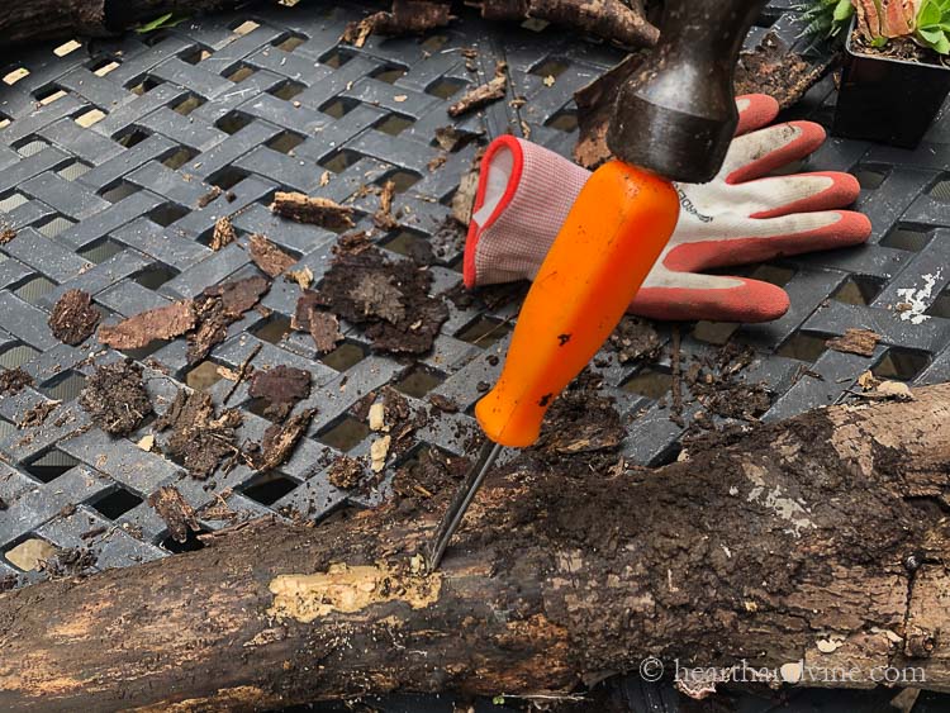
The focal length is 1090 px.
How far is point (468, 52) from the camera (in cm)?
69.6
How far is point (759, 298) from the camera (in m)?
0.56
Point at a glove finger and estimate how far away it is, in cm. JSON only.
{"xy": [770, 241], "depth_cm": 58.4}
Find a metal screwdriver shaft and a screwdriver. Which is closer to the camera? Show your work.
Metal screwdriver shaft: pixel (462, 500), depth ≈ 45.2 cm
Screwdriver: pixel (569, 312), depth ≈ 40.2 cm
Compare the depths: 40.2 < 45.2
Closer to the camera: screwdriver
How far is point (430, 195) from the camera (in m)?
0.64
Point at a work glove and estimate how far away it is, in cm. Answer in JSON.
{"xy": [699, 231], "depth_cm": 59.2}
